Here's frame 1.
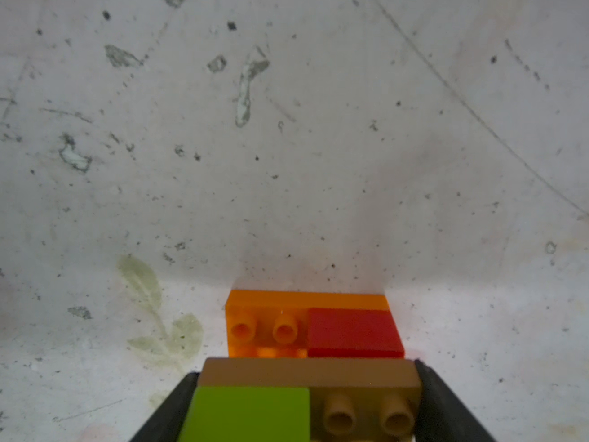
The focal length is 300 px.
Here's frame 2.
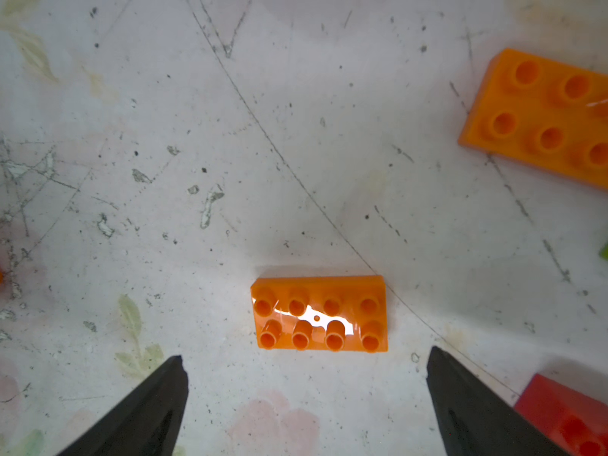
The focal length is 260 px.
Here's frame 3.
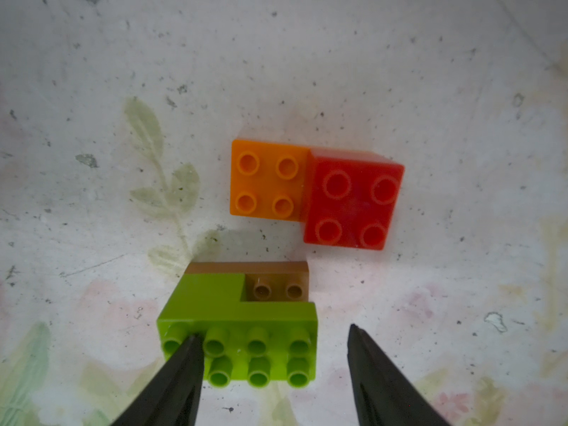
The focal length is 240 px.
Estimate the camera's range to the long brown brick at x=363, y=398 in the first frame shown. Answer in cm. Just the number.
8.5

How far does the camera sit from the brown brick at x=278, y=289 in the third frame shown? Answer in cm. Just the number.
11.9

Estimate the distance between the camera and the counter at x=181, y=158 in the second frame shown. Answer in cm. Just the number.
12.9

